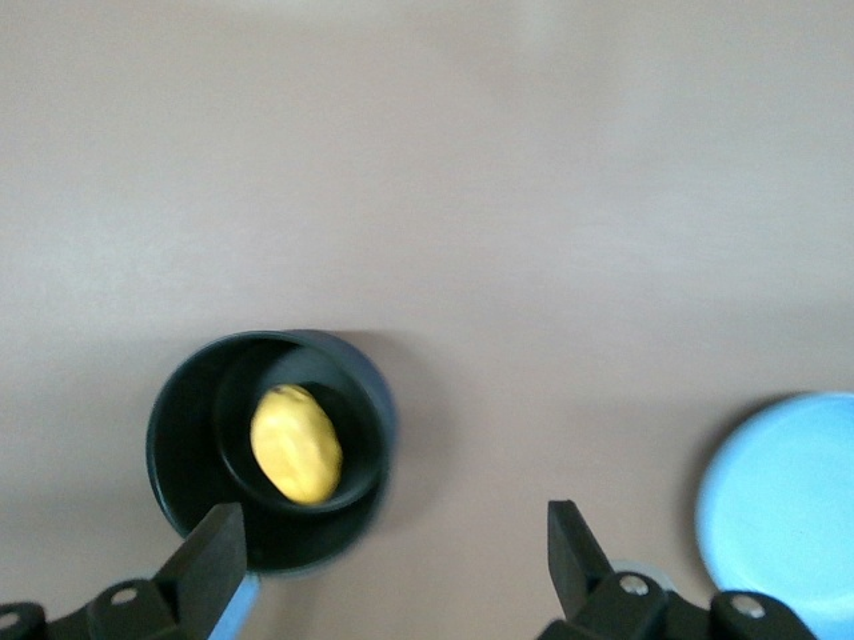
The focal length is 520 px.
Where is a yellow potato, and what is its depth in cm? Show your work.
Pixel: (291, 434)
Opposite edges: (268, 390), (323, 500)
Span in the image = sqrt((323 - 268)**2 + (500 - 390)**2) = 123 px
Real span ~ 9.3 cm
Distance from the camera = focal length * real span / span in the image = 520 * 9.3 / 123 = 39.3 cm
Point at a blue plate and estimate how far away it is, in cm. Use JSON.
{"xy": [775, 503], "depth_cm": 40.7}
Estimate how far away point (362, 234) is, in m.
0.416
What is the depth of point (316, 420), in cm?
38.9
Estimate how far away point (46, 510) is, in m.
0.454
